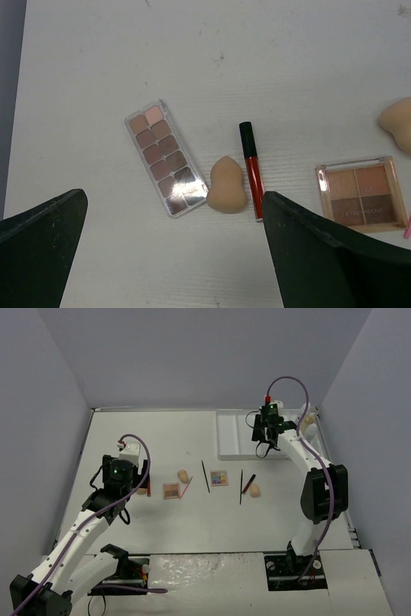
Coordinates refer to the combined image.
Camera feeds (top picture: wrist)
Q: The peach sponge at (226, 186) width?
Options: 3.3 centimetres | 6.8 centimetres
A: 3.3 centimetres
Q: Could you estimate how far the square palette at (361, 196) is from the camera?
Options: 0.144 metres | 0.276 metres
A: 0.276 metres
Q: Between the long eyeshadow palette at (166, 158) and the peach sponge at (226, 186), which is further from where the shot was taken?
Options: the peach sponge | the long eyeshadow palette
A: the long eyeshadow palette
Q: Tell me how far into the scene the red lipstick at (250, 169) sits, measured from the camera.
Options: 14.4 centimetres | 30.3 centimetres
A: 30.3 centimetres
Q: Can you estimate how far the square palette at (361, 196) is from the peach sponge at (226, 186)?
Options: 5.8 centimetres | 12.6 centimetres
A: 12.6 centimetres
